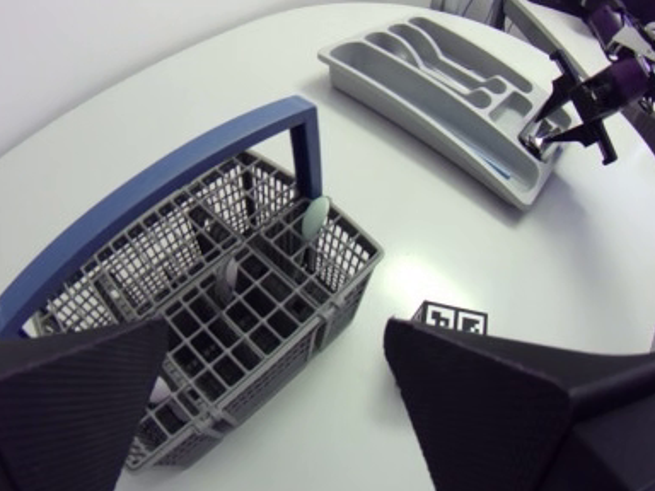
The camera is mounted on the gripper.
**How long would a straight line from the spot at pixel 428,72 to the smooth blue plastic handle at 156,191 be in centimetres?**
54.6

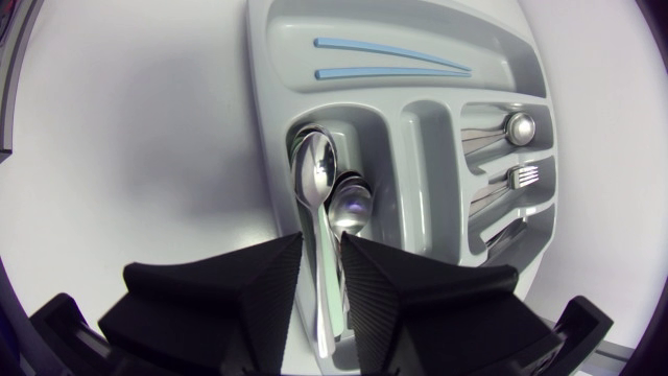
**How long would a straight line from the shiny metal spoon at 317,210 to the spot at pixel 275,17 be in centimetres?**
12.9

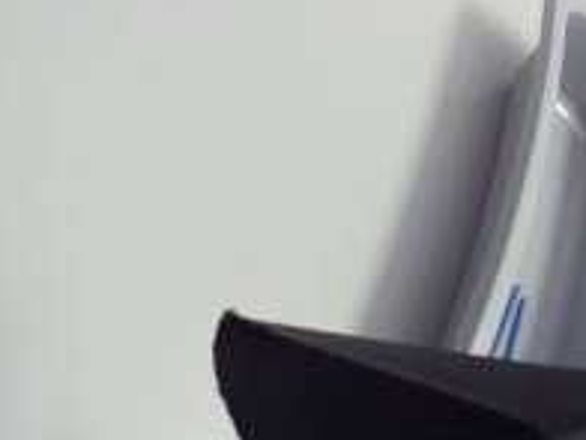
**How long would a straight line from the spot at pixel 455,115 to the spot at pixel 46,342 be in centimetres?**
22.2

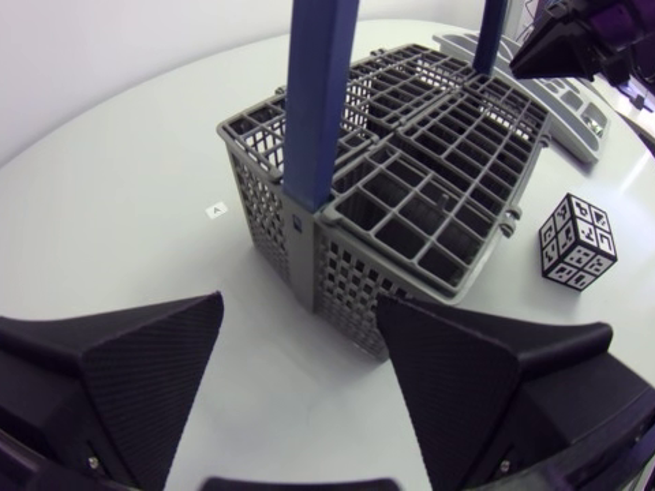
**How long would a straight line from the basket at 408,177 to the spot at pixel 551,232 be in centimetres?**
21.2

